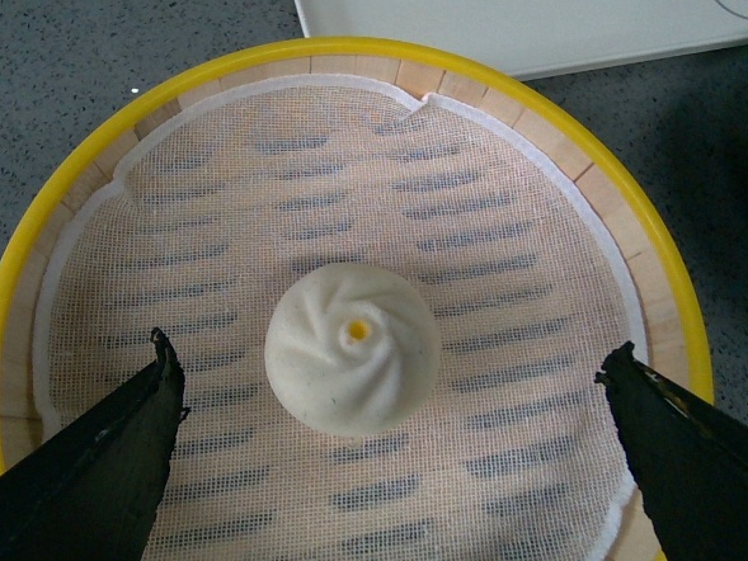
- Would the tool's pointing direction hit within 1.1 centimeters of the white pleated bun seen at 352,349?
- No
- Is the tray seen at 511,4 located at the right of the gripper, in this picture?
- Yes
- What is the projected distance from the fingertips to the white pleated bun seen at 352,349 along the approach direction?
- 4 centimeters ahead.
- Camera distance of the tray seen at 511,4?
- Roughly 28 centimeters from the viewpoint.
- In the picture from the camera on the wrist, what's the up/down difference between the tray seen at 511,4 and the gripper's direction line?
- Go 5 centimeters up.
